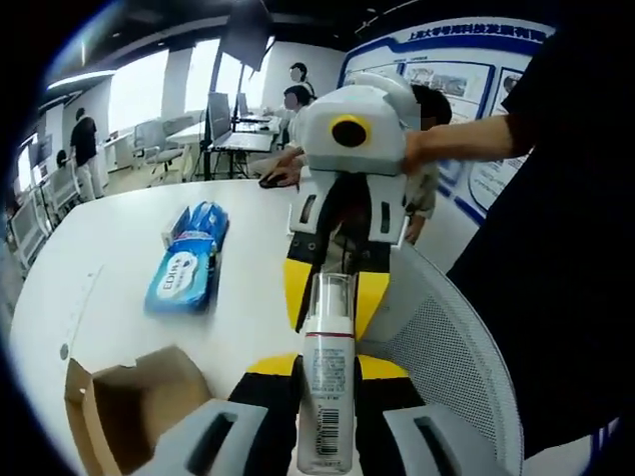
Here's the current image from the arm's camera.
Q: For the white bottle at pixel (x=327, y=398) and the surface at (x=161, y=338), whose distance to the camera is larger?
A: Between the white bottle at pixel (x=327, y=398) and the surface at (x=161, y=338), the one lying at greater depth is the surface at (x=161, y=338).
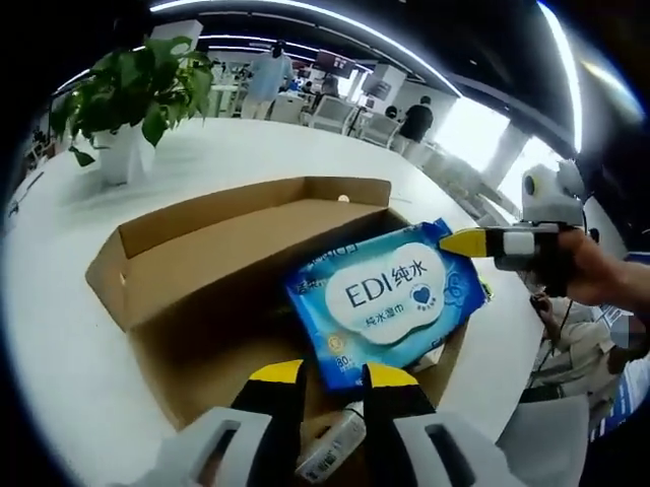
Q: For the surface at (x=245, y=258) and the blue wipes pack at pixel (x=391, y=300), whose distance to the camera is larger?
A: Between the surface at (x=245, y=258) and the blue wipes pack at pixel (x=391, y=300), the one lying at greater depth is the blue wipes pack at pixel (x=391, y=300).
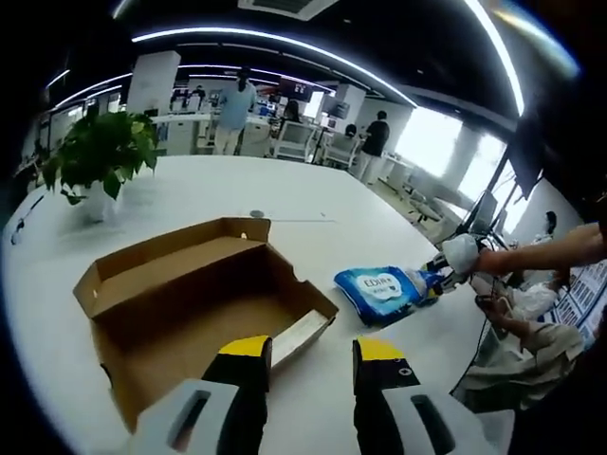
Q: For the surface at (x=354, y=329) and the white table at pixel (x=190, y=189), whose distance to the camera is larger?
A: Between the surface at (x=354, y=329) and the white table at pixel (x=190, y=189), the one lying at greater depth is the white table at pixel (x=190, y=189).
